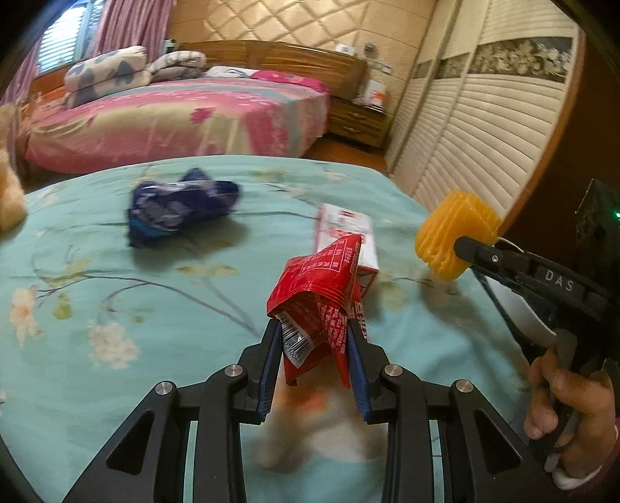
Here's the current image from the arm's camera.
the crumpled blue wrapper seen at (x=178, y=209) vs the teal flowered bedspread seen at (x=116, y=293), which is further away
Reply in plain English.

the crumpled blue wrapper

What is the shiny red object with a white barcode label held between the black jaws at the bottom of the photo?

A crumpled wrapper

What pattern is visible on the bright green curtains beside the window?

The curtains beside the window are not bright green; they are a pinkish purple.

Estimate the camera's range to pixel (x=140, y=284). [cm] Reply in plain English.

Roughly 15.4 cm from the viewpoint.

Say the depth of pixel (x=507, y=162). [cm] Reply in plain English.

It's 46.3 cm away.

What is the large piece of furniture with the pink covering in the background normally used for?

It is normally used for sleeping or resting.

